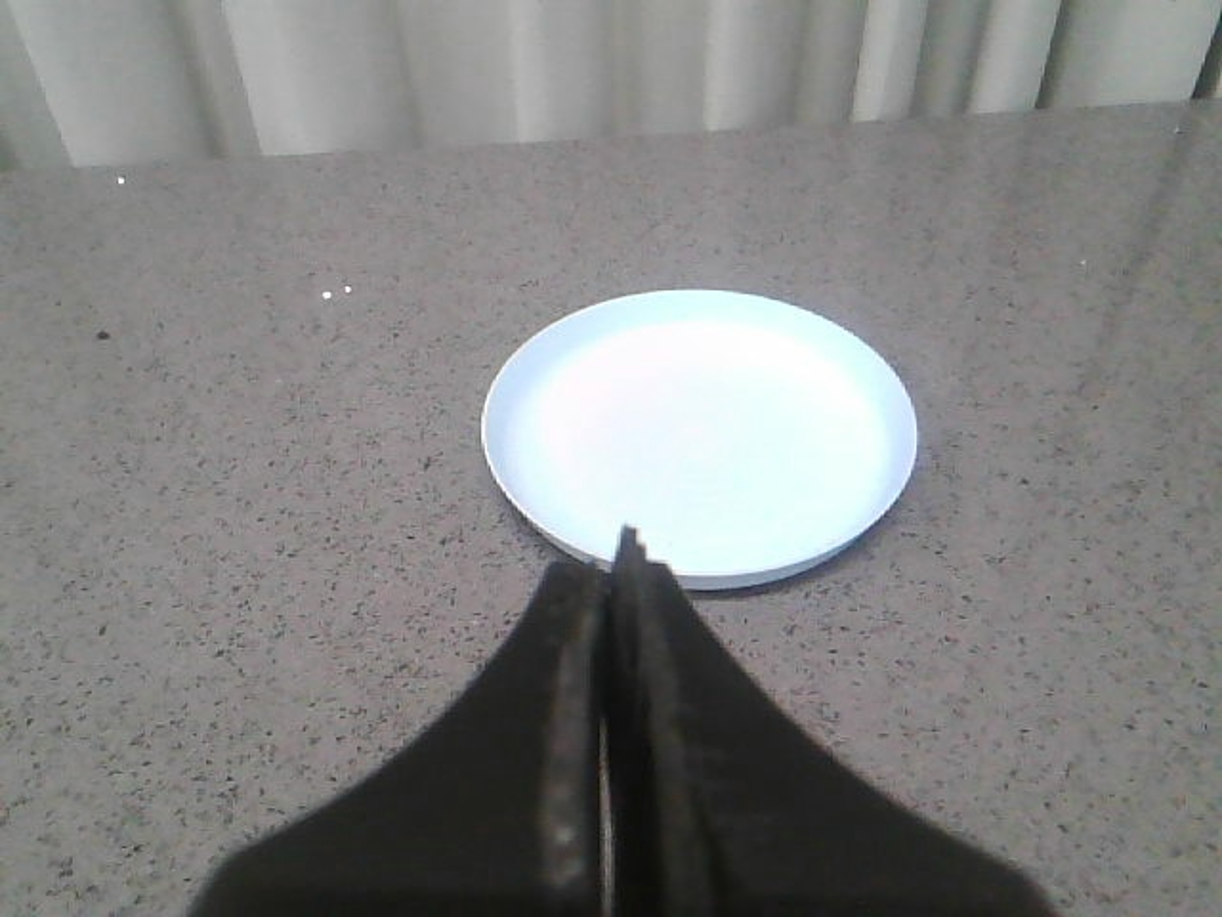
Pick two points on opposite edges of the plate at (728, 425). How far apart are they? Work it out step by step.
True size ≈ 18.2 cm
Edge pixels: (495, 380), (902, 489)
Size in pixels = sqrt((902 - 495)^2 + (489 - 380)^2) = 421 px
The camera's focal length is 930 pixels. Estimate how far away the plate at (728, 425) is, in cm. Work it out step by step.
Depth = focal length * true size / size in pixels = 930 * 18.2 / 421 = 40.2 cm
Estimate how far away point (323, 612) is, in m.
0.353
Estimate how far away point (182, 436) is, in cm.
43.3
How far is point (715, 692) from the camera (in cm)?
8.3
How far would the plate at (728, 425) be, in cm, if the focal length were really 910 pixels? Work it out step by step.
Depth = focal length * true size / size in pixels = 910 * 18.2 / 421 = 39.3 cm
